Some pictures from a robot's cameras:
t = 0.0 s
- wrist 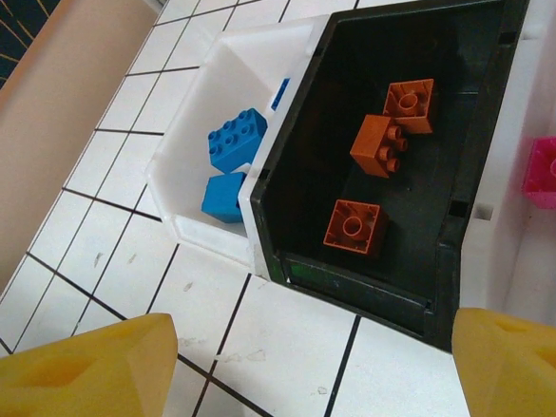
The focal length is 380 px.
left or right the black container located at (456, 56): right
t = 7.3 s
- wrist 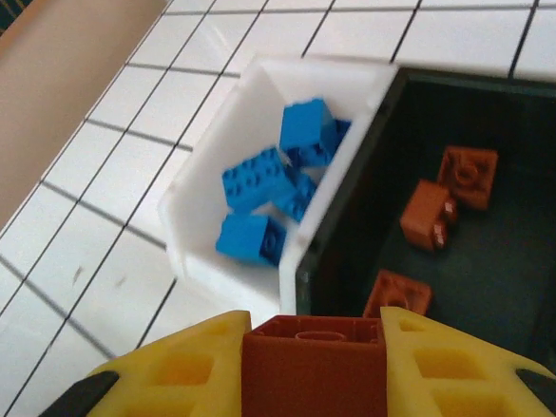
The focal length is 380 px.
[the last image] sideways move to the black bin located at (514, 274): 0.122 m right
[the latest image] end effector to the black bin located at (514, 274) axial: 0.109 m
